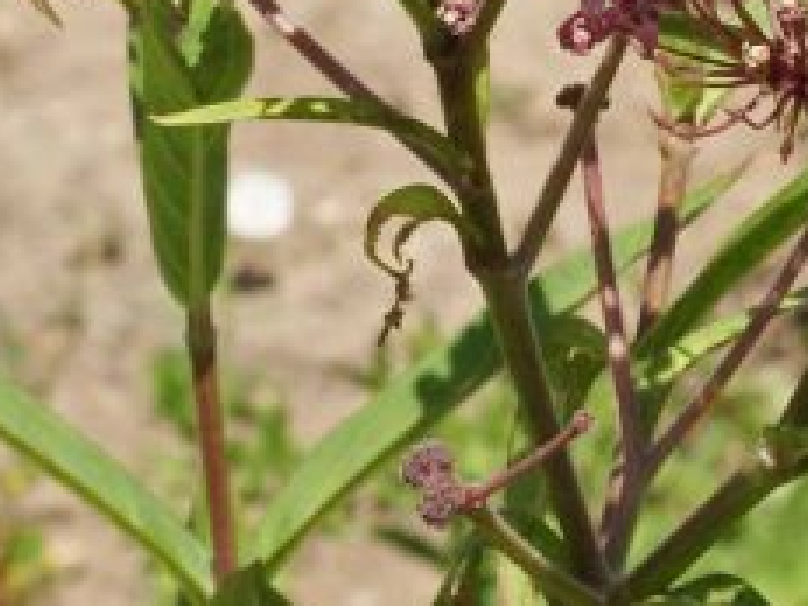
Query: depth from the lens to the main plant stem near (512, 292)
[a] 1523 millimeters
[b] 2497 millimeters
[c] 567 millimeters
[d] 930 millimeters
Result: c
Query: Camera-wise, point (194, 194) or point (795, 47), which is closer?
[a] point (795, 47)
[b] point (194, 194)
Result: a
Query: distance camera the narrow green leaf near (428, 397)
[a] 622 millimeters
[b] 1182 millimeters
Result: a
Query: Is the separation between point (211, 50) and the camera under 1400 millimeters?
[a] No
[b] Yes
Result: b
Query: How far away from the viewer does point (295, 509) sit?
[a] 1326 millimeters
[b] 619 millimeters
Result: b
